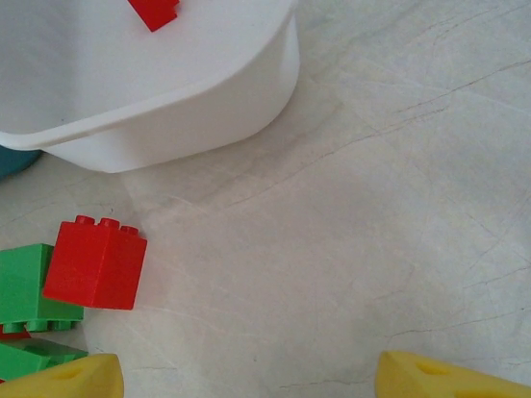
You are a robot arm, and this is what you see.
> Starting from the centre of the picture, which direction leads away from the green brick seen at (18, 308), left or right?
Right.
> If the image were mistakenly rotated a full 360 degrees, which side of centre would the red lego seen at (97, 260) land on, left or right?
Left.
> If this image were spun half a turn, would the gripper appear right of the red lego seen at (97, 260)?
No.
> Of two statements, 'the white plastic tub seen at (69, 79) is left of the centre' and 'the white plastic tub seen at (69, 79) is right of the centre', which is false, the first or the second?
The second.
